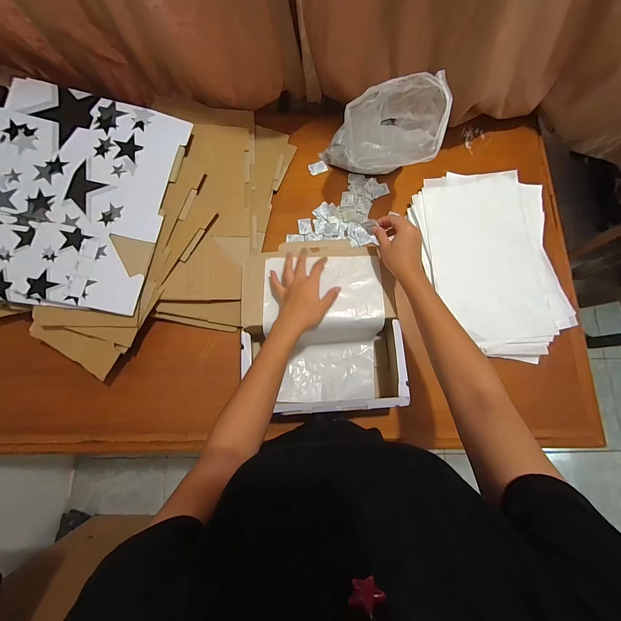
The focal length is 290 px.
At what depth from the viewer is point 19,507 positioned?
1.284 m

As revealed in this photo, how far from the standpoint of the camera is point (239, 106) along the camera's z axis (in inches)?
27.06

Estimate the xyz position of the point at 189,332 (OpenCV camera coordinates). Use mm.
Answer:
(-254, 47, 602)

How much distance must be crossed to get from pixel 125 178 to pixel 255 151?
27.7 cm

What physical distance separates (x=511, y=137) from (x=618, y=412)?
1418 millimetres

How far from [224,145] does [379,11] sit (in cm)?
37.2

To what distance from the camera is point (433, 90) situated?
0.423 metres

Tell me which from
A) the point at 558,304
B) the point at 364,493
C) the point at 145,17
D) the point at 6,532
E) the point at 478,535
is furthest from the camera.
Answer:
the point at 6,532

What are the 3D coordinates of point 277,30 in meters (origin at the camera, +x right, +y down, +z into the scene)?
(-0.059, -0.505, 0.517)

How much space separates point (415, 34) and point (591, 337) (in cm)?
164.2

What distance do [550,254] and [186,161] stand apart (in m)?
0.815

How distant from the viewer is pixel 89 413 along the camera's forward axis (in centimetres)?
55.8

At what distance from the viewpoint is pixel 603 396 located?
1.347 metres

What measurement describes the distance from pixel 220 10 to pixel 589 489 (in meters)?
2.064

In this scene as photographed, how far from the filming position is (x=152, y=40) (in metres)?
0.536

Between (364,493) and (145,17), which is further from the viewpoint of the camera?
(145,17)

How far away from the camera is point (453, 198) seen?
2.158ft

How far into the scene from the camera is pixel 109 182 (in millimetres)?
562

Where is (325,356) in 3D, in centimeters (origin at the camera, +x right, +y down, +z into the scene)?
(3.2, 9.5, 59.3)

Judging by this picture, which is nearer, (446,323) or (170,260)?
(446,323)

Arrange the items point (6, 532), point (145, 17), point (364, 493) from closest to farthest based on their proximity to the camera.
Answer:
point (364, 493), point (145, 17), point (6, 532)

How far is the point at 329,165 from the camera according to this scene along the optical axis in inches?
26.85

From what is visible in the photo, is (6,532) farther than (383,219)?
Yes
